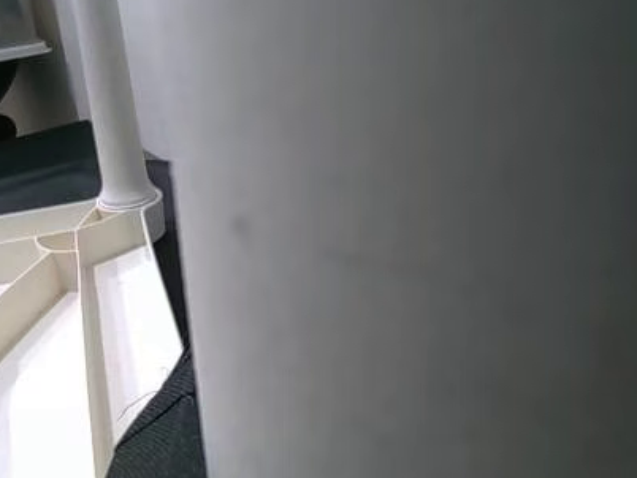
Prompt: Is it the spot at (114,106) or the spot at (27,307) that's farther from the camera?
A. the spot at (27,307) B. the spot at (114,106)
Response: B

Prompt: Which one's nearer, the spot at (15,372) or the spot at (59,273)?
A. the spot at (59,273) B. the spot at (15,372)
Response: B

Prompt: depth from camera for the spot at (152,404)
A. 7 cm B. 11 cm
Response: A

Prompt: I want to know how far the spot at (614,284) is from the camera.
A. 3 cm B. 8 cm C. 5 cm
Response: C

